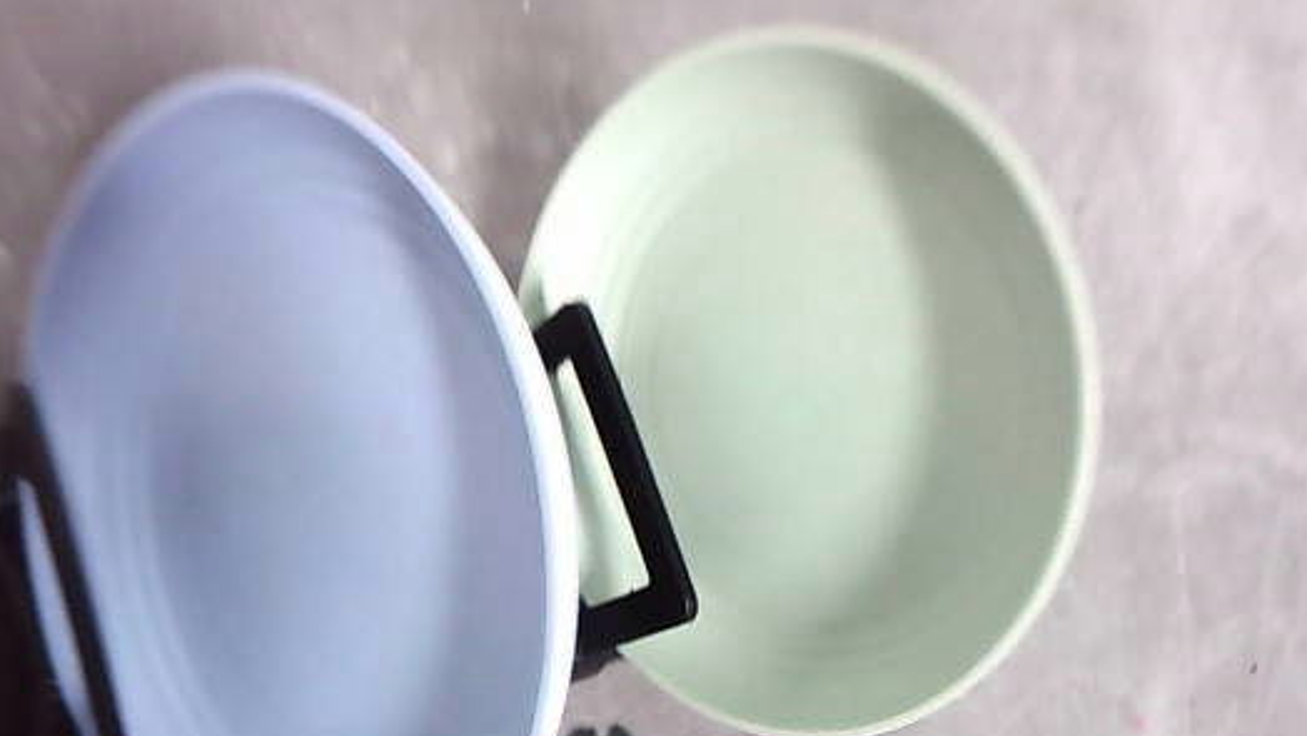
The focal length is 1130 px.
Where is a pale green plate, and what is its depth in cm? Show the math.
Position in the image: (819, 258)
Edge pixels: (728, 41), (926, 711)
Span in pixels = sqrt((926 - 728)^2 + (711 - 41)^2) = 699 px
True span ≈ 18.5 cm
Distance = focal length * true span / span in pixels = 1130 * 18.5 / 699 = 29.9 cm
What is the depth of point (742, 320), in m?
0.344
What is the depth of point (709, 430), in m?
0.356
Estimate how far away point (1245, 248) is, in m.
0.618
